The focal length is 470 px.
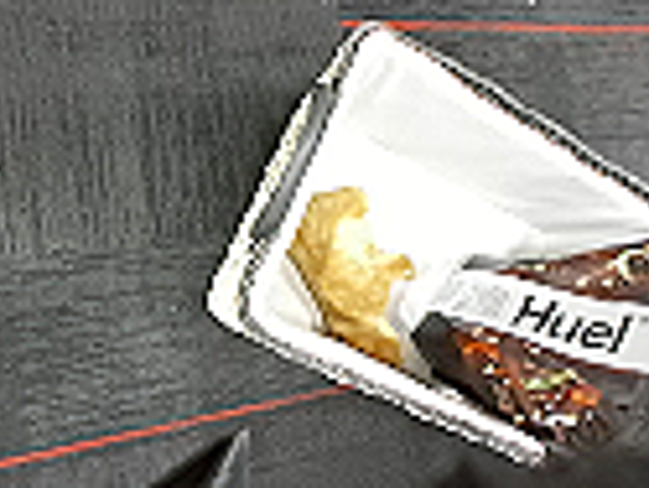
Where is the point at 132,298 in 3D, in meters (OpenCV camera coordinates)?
(-0.200, 0.057, 0.475)

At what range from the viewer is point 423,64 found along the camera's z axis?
40.8 cm

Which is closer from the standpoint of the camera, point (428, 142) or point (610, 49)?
point (428, 142)

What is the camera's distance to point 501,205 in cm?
58.1

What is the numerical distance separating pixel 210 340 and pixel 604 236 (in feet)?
1.49

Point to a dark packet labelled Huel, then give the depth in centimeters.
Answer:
(563,340), 41.1 centimeters

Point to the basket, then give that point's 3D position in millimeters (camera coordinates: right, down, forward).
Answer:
[449, 142], at (129, -105, 493)

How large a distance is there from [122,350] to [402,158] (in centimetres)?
37.7

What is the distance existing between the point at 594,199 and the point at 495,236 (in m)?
0.12

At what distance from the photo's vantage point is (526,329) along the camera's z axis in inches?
17.25

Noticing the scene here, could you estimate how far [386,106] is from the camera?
0.47m

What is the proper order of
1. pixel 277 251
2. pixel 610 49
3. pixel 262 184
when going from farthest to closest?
1. pixel 610 49
2. pixel 262 184
3. pixel 277 251

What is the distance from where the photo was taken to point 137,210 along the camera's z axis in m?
0.49

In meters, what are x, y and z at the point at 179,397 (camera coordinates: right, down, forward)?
(-0.153, 0.161, 0.478)

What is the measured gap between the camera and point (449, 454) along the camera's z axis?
1.877 ft

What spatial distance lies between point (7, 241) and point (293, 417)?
348mm

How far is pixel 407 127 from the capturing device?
1.626ft

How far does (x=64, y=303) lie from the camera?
454mm

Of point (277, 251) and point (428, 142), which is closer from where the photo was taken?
point (277, 251)
